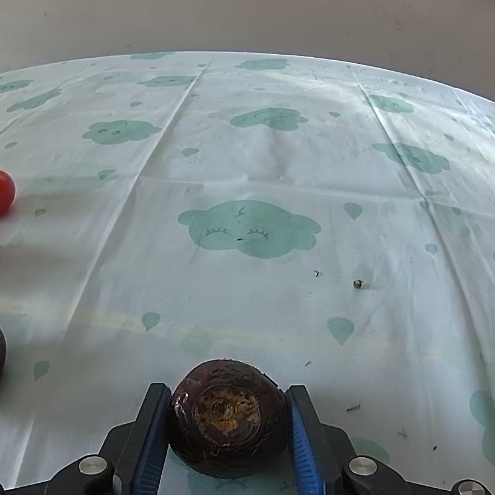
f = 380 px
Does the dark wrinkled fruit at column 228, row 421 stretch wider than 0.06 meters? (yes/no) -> No
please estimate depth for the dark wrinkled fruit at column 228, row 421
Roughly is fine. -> About 0.10 meters
